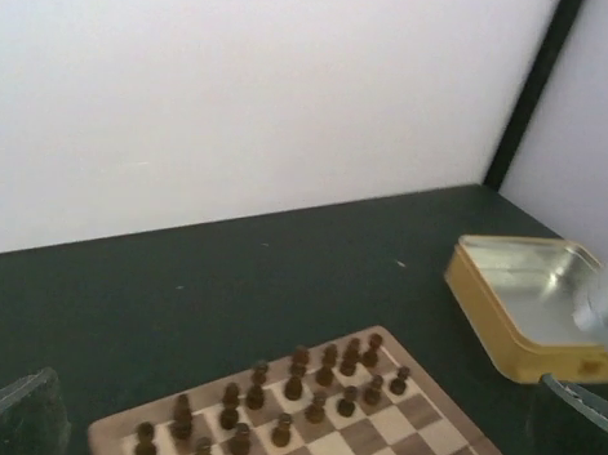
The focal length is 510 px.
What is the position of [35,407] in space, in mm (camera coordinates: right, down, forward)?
(-45, 31, 84)

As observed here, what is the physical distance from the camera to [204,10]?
1.764 ft

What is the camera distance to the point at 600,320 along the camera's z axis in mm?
197

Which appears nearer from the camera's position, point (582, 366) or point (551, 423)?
point (551, 423)

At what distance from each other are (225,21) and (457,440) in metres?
0.477

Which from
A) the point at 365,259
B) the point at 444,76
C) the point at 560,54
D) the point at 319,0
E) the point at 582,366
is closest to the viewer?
the point at 582,366

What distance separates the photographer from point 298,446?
38.9 centimetres

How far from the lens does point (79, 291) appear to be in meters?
0.520

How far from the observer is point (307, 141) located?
703 mm

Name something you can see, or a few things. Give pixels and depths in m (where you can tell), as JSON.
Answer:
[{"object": "board", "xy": [128, 436], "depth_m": 0.371}, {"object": "tin", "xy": [520, 331]}]

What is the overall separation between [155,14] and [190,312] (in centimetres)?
30.9

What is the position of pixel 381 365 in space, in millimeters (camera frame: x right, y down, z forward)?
(72, 129, 474)

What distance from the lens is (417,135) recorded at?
0.805 metres

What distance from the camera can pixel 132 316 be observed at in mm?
504

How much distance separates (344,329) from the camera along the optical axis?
21.28 inches

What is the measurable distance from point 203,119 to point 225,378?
0.319 metres

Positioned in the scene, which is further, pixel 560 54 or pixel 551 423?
pixel 560 54

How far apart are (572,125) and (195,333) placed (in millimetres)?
674
